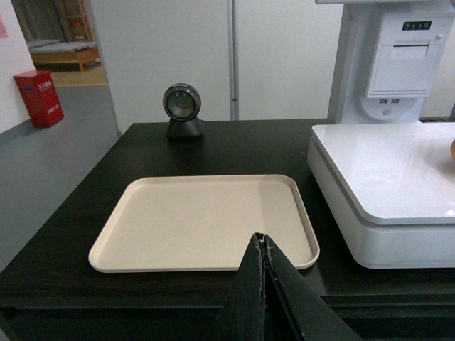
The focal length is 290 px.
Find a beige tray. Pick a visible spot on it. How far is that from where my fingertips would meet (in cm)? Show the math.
Where the fingertips would meet: at (259, 241), depth ≈ 10.0 cm
Beige tray: at (180, 223), depth ≈ 44.7 cm
Ahead = object depth - fingertip depth = 44.7 - 10.0 = 34.7 cm
Right of the fingertips ≈ -9.2 cm
Down from the fingertips ≈ 5.0 cm
Total distance = √(ahead² + right² + down²) = √(34.7² + (-9.2)² + 5.0²) = 36.2 cm
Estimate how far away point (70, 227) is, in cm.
44.5
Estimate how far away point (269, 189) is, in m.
0.52
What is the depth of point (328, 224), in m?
0.43
